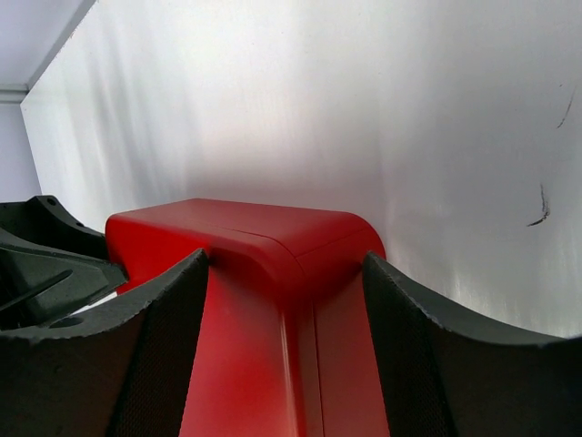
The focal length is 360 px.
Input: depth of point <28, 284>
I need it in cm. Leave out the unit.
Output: 22.6
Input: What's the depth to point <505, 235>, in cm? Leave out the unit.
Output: 12.6
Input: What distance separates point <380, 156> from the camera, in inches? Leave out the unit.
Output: 6.1
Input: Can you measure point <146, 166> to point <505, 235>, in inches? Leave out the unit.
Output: 11.5
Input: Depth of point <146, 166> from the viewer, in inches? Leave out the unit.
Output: 12.7
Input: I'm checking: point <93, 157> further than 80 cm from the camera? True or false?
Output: false
